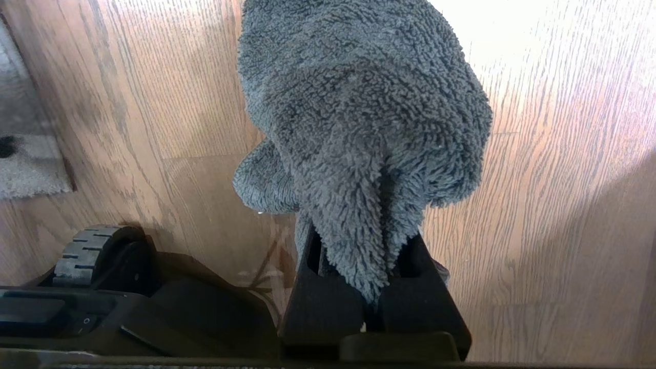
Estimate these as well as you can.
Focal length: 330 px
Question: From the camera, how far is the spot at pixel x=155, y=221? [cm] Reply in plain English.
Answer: Looks like 52.2 centimeters.

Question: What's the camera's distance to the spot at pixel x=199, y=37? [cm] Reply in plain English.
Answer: Somewhere near 41.2 centimeters.

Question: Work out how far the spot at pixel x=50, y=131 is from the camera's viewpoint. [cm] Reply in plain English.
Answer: Close to 47.0 centimeters.

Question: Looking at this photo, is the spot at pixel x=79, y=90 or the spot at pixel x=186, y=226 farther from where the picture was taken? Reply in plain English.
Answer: the spot at pixel x=186, y=226

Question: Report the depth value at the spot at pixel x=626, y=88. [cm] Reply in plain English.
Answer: Its depth is about 45.6 centimeters.

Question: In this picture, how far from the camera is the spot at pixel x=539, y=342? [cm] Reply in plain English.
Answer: I'd estimate 64.3 centimeters.

